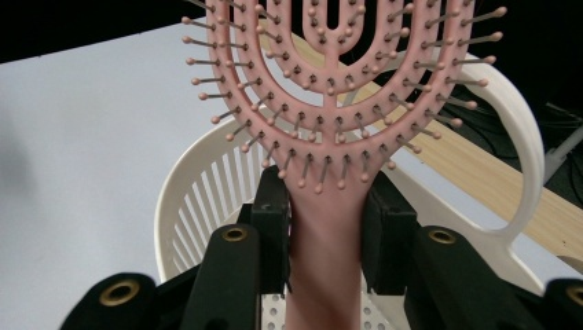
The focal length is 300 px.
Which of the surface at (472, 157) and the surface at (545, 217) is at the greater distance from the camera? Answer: The surface at (472, 157) is further.
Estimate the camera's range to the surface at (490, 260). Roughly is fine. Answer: Around 0.12 m.
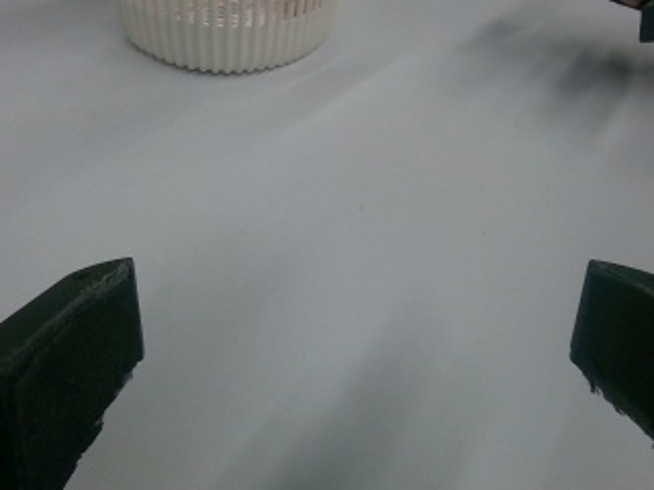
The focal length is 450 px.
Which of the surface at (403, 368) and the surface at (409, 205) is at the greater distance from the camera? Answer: The surface at (409, 205) is further.
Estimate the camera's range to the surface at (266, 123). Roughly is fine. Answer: Around 0.25 m.
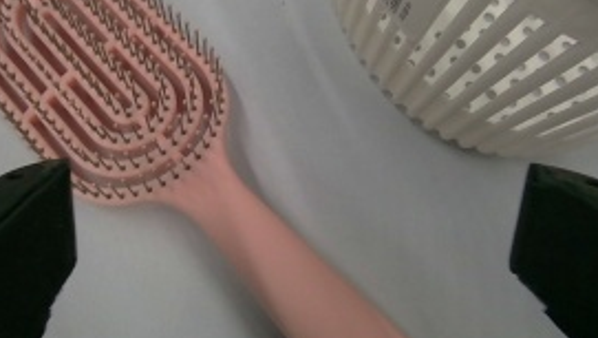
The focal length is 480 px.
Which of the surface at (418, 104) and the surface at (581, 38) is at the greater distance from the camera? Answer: The surface at (418, 104) is further.
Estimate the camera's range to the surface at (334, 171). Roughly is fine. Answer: Around 0.18 m.
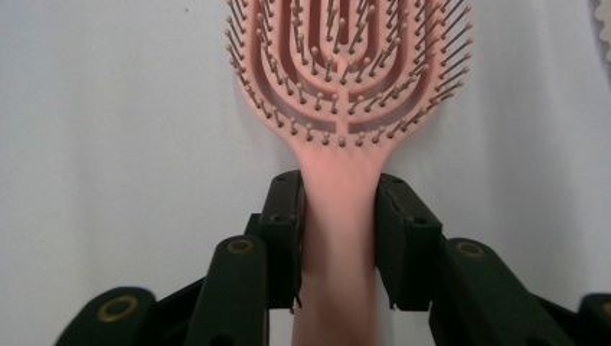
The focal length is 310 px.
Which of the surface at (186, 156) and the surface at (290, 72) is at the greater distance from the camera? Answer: The surface at (186, 156) is further.
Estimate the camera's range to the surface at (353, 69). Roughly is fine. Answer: Around 0.08 m.
